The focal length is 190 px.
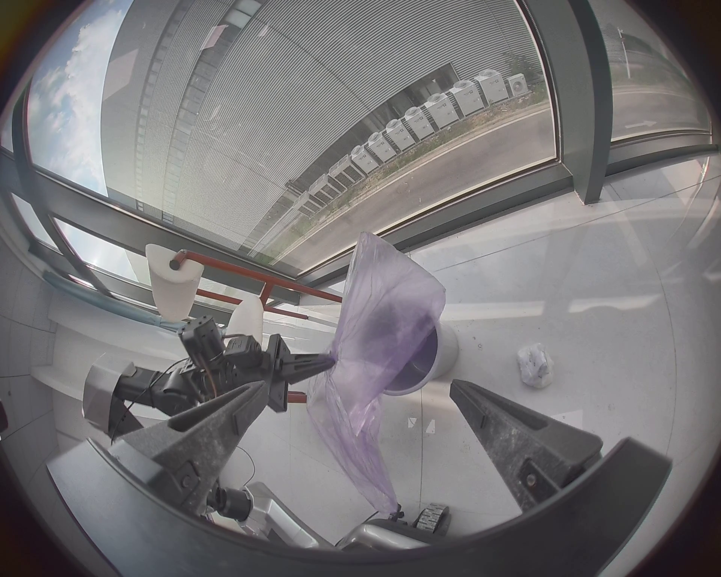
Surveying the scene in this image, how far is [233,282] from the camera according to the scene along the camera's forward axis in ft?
3.116

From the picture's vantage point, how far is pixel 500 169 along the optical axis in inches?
18.50

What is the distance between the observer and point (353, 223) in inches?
29.80

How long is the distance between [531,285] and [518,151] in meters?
0.398

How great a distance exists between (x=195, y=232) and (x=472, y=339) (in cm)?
121.2

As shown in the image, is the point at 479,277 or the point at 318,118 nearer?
the point at 318,118

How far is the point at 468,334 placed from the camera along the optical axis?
52.3cm

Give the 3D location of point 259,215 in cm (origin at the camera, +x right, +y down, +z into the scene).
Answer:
(-39.2, -29.4, 69.5)

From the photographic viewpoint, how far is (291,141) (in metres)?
0.437

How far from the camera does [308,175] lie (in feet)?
1.797

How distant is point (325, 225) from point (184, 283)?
54.5cm

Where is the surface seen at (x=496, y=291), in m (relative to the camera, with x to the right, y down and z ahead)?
(0.402, 0.007, 0.499)

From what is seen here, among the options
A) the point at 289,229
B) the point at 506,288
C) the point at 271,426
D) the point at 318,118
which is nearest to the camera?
the point at 318,118

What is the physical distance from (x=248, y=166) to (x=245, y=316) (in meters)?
0.479

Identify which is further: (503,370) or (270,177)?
(270,177)

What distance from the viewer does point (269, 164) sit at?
49.7cm

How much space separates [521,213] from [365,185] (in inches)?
20.44

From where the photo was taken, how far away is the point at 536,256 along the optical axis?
43.6cm

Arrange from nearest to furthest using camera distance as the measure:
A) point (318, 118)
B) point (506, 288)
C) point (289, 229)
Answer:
point (318, 118), point (506, 288), point (289, 229)

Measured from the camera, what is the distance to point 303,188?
59.5 cm

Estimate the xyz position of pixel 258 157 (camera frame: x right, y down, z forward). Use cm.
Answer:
(-29.8, -38.8, 47.1)

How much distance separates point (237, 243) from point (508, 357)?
1159 millimetres
